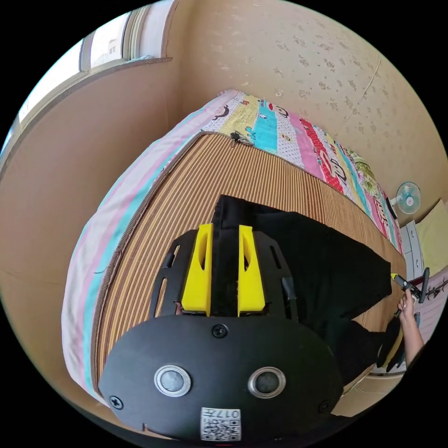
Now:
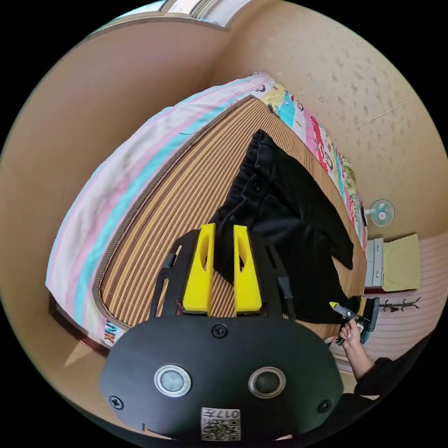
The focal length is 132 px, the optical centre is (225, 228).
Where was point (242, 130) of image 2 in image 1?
[180, 213]
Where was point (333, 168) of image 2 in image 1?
[346, 176]
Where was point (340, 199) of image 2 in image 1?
[365, 217]
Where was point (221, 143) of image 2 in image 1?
[145, 263]
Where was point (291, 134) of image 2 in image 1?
[276, 162]
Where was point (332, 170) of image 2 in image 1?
[346, 182]
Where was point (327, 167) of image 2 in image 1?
[340, 183]
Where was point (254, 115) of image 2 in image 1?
[204, 165]
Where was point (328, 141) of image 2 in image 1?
[329, 141]
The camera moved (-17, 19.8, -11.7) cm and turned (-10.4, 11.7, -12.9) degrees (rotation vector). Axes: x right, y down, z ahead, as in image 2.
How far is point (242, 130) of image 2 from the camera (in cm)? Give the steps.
Match in image 1: (180, 213)
Lens distortion: too large to triangulate
Estimated depth ~ 32.8 cm
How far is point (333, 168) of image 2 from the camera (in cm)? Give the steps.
Match in image 1: (346, 176)
Lens distortion: too large to triangulate
Estimated depth ~ 71.0 cm
